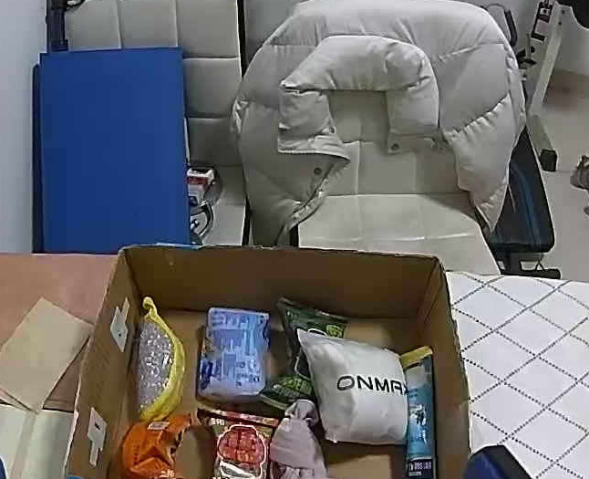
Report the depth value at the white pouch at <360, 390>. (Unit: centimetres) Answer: 50.0
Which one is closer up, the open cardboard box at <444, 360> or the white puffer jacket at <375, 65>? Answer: open cardboard box
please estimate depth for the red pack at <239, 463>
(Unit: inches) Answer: 19.3
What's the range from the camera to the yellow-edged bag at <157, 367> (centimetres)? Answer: 55.0
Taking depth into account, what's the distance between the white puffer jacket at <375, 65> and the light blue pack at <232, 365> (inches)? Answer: 26.3
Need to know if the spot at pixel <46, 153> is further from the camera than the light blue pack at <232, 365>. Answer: Yes
